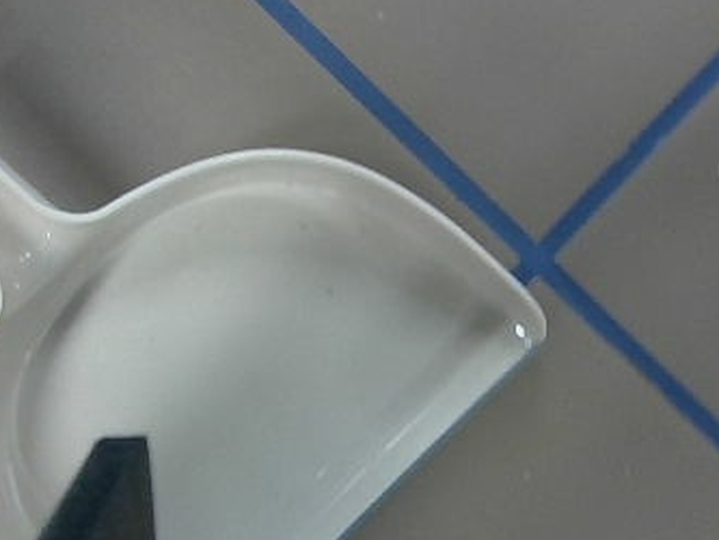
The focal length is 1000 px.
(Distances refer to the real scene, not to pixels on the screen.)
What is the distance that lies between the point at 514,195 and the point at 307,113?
3.66 inches

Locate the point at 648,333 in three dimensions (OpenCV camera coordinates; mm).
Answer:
(124, 27, 427)

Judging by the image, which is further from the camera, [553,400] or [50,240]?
[553,400]

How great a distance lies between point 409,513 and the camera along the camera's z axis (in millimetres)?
416

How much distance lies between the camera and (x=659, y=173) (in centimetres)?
42.3

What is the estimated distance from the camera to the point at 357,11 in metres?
0.404

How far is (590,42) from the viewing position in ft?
1.366

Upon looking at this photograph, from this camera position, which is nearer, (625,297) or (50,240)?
(50,240)

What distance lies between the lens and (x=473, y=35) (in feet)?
1.345

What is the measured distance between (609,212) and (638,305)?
0.042 meters

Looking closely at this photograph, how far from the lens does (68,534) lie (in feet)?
0.379

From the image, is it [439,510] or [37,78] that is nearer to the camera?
[37,78]

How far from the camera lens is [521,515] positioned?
16.64 inches

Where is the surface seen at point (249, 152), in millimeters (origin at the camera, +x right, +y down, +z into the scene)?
(-43, -46, 392)

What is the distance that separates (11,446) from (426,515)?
168 mm

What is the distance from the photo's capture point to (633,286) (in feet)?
1.395

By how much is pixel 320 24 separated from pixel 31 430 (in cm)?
19.7

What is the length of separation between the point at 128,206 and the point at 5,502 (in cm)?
12.5

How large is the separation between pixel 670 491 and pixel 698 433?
0.091 ft

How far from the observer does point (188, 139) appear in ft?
1.304

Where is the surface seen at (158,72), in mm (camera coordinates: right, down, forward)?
(-80, -78, 394)
